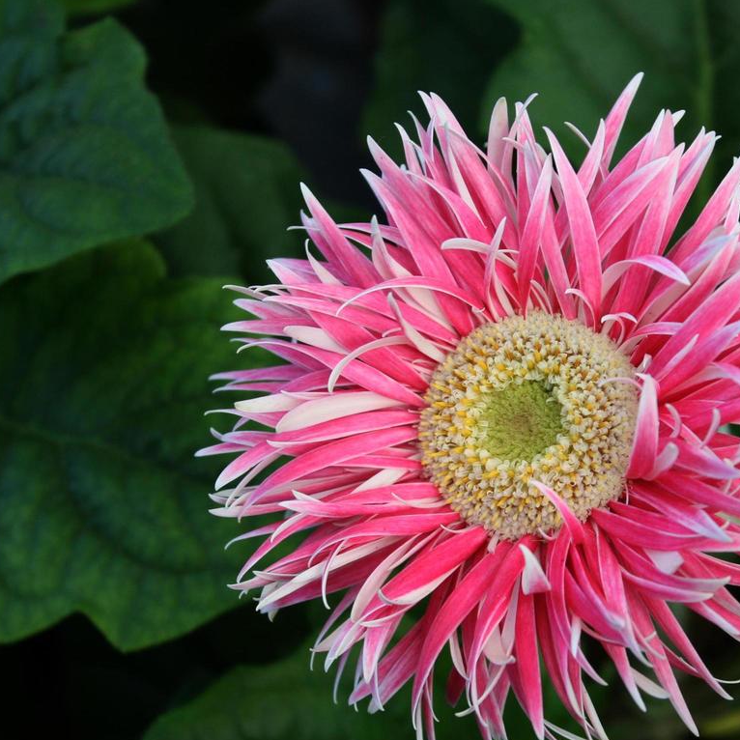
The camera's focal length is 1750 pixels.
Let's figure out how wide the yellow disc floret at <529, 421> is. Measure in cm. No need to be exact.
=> 3 centimetres
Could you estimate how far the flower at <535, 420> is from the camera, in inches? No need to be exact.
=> 10 inches
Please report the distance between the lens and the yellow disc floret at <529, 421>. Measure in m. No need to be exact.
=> 0.25 metres
